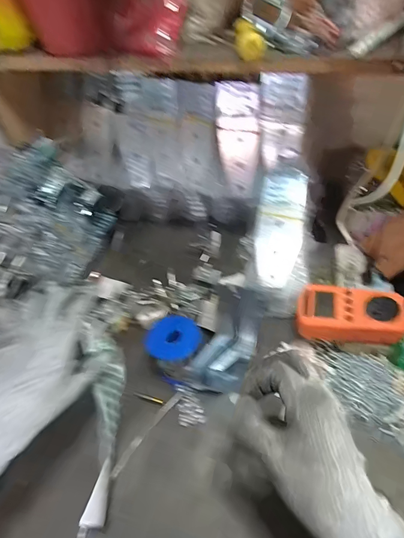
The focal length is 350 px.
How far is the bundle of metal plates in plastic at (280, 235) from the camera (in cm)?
49.1
